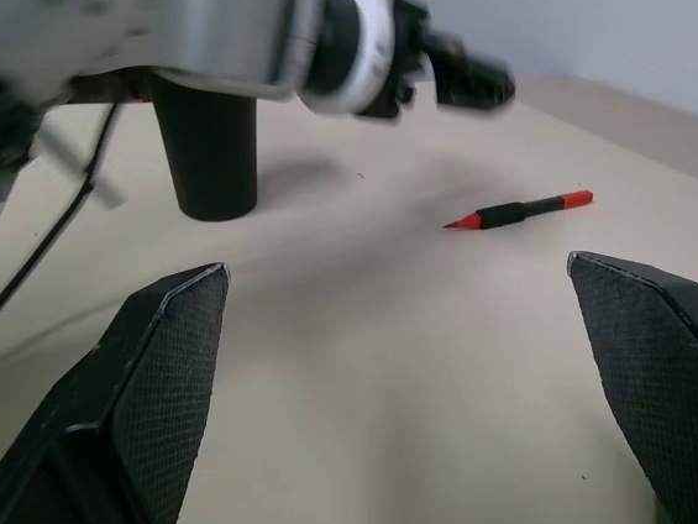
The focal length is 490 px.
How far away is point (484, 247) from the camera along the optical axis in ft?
1.094

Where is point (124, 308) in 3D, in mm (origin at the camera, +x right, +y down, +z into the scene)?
(-34, 7, 73)

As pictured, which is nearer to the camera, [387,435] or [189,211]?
[387,435]

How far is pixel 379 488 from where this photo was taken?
0.606 feet

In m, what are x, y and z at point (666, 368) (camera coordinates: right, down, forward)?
(0.046, 0.016, 0.071)

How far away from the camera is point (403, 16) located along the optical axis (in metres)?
0.240

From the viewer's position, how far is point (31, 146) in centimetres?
17.1

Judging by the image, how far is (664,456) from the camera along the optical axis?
2.82 inches

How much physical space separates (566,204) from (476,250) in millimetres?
105

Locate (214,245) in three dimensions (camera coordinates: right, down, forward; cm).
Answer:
(-9.0, -1.1, 32.8)

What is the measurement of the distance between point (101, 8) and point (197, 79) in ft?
0.134

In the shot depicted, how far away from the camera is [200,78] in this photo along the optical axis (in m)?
0.182

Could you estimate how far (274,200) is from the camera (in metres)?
0.384

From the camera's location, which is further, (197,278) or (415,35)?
(415,35)

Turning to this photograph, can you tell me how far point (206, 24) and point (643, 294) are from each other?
0.160 meters

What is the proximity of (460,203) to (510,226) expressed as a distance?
0.046 metres

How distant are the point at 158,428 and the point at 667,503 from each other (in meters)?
0.074

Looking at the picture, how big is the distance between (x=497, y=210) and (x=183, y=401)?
32.0 cm

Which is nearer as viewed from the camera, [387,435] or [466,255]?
[387,435]

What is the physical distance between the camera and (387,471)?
0.191m

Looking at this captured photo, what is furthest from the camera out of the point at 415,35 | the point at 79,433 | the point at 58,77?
the point at 415,35

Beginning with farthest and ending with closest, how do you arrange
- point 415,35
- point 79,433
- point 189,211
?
point 189,211 → point 415,35 → point 79,433

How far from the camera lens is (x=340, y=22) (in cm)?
21.1
